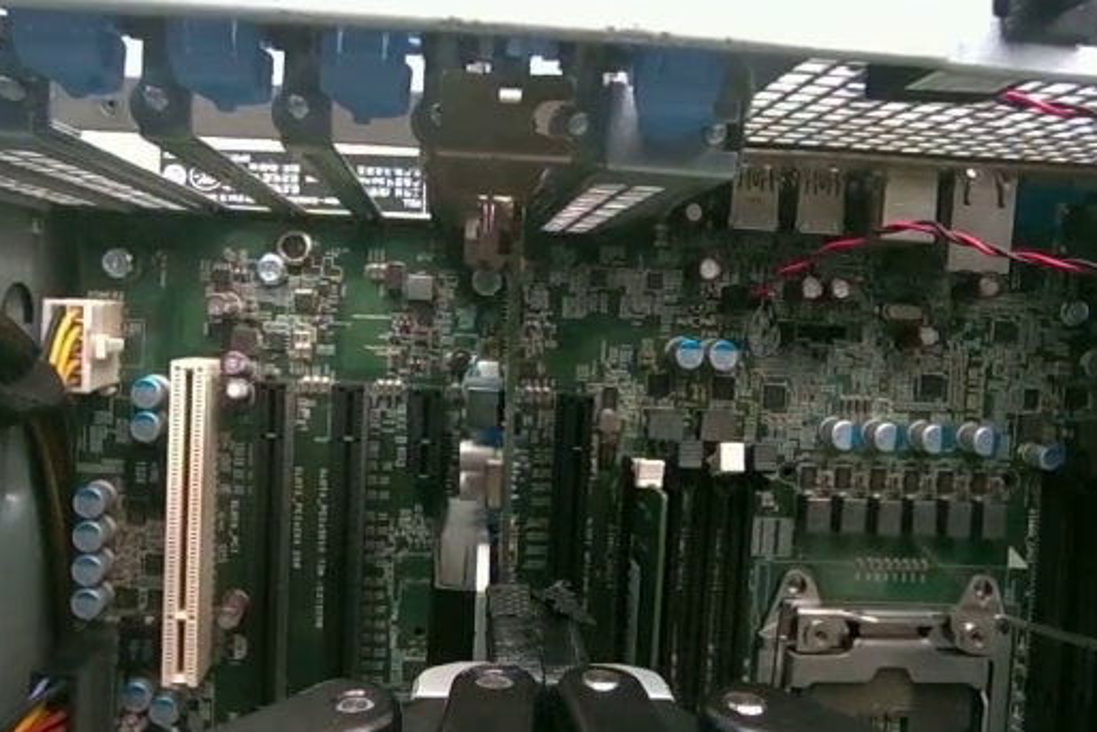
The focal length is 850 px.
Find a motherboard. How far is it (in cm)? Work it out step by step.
Pixel: (766, 474)
Edges: (79, 472), (1039, 491)
Span in pixels = sqrt((1039 - 79)**2 + (491 - 472)**2) = 960 px
Real span ~ 27.3 cm
Depth = focal length * real span / span in pixels = 850 * 27.3 / 960 = 24.2 cm
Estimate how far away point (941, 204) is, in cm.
21.3
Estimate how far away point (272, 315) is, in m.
0.23
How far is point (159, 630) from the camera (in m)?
0.23
